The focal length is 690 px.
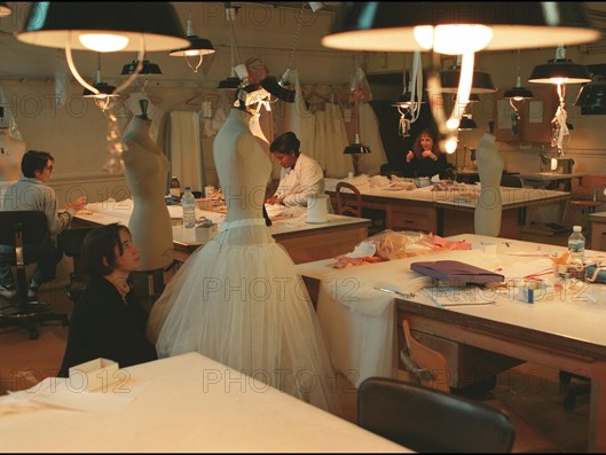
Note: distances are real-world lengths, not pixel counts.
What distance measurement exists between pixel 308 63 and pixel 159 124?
2.47 m

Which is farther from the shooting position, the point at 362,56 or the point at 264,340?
the point at 362,56

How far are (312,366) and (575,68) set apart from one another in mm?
2014

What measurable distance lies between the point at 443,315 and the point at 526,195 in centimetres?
396

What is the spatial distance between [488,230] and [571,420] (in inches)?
72.2

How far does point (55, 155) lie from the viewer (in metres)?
7.42

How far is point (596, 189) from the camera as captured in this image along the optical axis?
290 inches

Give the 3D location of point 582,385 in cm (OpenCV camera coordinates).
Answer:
(144, 81, 353)

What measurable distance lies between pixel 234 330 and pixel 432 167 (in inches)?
209

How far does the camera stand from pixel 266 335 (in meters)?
3.32

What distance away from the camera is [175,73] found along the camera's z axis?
829cm

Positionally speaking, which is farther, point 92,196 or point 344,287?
point 92,196

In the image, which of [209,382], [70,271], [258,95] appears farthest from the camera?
[70,271]

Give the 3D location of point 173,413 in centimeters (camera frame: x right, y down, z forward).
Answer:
(-35, 50, 189)

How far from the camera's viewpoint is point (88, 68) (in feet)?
24.5

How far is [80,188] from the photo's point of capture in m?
7.52

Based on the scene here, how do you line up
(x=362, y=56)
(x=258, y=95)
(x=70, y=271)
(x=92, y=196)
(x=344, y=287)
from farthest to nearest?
(x=362, y=56), (x=92, y=196), (x=70, y=271), (x=258, y=95), (x=344, y=287)

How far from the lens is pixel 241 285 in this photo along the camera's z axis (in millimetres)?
3355

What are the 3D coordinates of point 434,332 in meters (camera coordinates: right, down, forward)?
(0.53, 0.42, 2.77)

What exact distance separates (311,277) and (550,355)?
4.50 ft

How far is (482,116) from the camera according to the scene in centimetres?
977

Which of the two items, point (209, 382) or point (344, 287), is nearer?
point (209, 382)

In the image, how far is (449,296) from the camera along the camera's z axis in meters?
2.85
